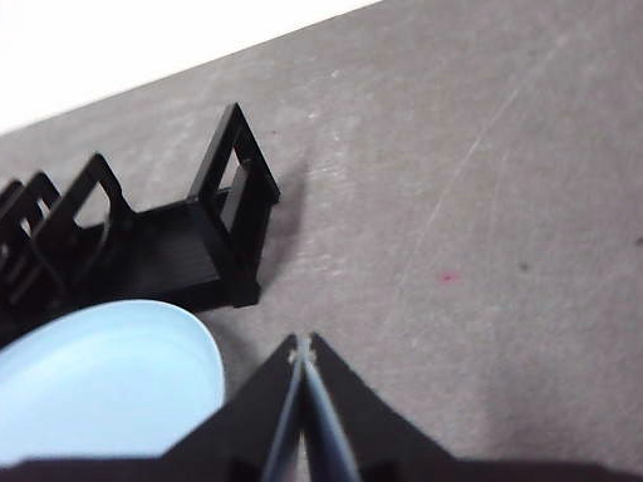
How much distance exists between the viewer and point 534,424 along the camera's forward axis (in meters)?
0.222

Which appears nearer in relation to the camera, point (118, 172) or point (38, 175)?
point (38, 175)

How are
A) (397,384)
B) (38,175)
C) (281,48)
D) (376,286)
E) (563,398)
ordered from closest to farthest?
(563,398)
(397,384)
(376,286)
(38,175)
(281,48)

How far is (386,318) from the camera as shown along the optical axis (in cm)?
29.2

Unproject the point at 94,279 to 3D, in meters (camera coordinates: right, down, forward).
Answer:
(-0.158, 0.027, 0.391)

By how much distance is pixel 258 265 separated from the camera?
36.6 cm

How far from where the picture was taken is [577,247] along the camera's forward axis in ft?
0.935

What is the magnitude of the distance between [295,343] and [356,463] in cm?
4.6

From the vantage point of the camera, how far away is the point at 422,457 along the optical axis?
0.257 ft

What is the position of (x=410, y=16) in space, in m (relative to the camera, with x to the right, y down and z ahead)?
(0.098, -0.249, 0.632)

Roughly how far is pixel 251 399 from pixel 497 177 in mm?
290

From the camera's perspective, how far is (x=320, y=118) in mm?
509

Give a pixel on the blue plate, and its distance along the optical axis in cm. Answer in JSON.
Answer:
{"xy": [69, 379], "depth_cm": 34.4}

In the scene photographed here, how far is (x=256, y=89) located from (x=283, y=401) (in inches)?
22.39

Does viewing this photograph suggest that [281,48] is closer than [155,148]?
No

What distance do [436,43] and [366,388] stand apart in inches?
19.97

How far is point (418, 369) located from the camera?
260 mm

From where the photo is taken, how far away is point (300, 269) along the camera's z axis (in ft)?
1.147
